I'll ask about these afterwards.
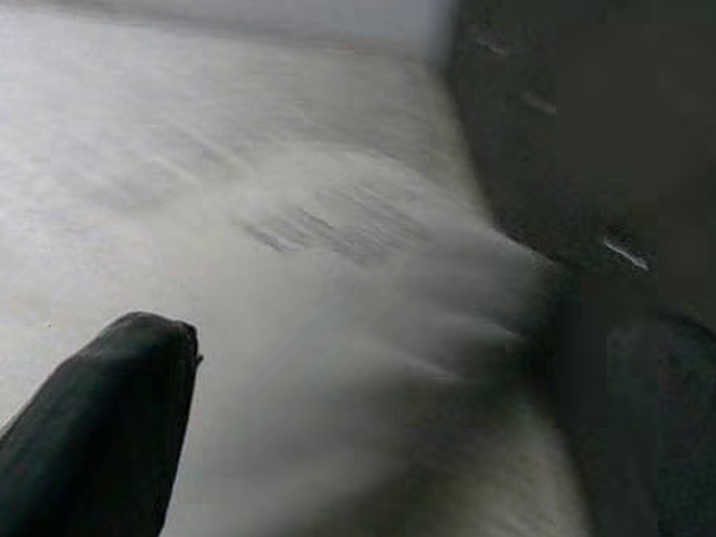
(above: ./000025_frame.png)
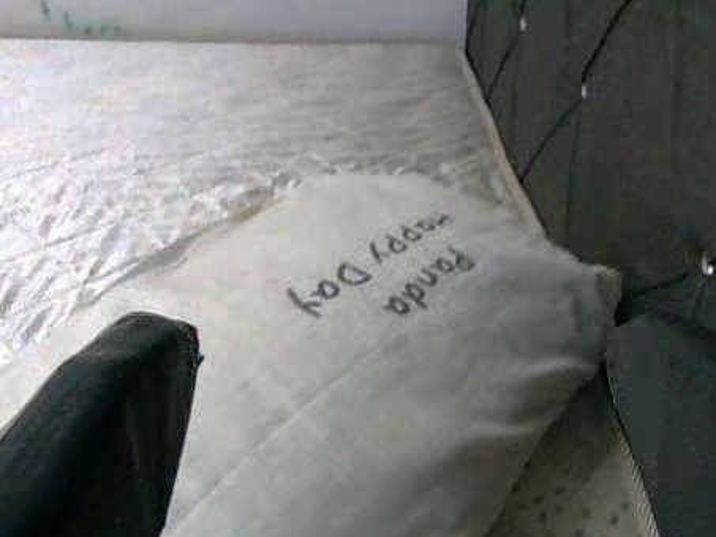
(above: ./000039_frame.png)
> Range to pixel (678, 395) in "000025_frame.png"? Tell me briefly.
Looks like 8.3 centimetres.
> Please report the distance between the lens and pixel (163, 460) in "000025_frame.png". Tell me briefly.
About 8.7 centimetres from the camera.
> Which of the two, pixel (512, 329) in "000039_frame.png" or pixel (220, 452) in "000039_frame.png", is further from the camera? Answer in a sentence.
The more distant is pixel (512, 329) in "000039_frame.png".
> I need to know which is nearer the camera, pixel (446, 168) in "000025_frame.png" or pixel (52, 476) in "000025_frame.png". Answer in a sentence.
The closer one is pixel (52, 476) in "000025_frame.png".
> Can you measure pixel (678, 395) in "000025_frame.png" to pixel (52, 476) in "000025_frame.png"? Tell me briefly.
7.5 centimetres
